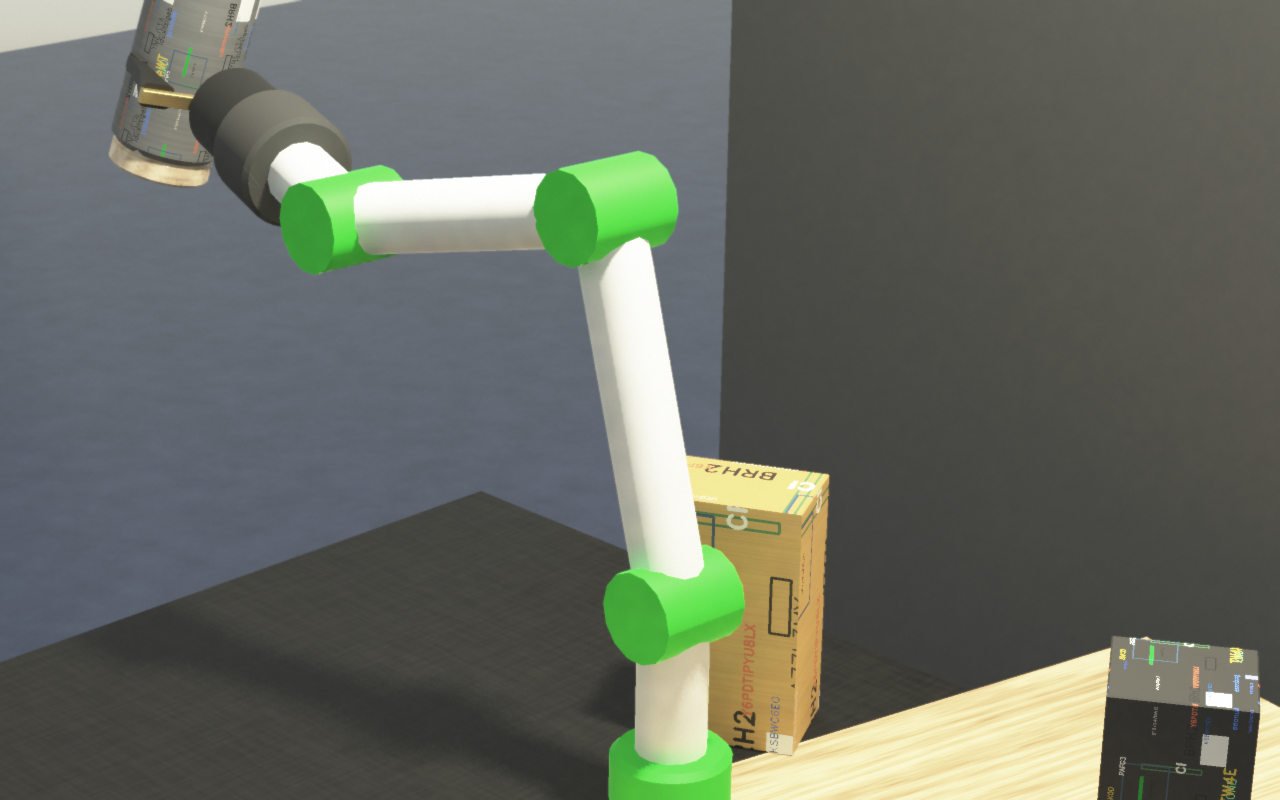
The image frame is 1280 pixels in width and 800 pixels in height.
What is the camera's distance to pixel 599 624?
1.726m

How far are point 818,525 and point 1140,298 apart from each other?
1.282 ft

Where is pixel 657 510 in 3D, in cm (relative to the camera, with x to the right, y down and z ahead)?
(1.0, 6.1, 143.1)

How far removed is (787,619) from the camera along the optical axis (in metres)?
1.527

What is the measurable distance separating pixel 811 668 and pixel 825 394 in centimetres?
50.2

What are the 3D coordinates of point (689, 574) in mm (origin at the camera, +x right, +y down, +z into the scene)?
(27, 96, 1440)

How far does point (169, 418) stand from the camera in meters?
3.835

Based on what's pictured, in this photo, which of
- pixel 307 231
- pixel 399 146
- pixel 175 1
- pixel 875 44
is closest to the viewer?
pixel 307 231

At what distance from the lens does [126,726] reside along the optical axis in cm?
158.0

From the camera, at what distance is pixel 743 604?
145.9 centimetres

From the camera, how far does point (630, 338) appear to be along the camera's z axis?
1.417 metres

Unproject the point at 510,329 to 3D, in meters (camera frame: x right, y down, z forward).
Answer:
(-0.210, -0.114, 4.238)

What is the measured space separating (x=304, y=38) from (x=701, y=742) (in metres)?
4.927

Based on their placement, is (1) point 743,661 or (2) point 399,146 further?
(2) point 399,146

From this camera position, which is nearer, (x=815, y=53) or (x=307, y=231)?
(x=307, y=231)

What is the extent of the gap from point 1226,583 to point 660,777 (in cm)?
54.6

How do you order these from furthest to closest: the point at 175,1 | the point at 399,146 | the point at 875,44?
the point at 399,146 → the point at 875,44 → the point at 175,1

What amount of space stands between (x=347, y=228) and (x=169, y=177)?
0.862 ft

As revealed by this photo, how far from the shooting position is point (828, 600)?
2.103 m

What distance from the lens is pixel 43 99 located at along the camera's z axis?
561.9 cm

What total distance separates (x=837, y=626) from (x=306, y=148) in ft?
2.400

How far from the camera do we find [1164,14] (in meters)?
1.749

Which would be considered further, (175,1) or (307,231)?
(175,1)
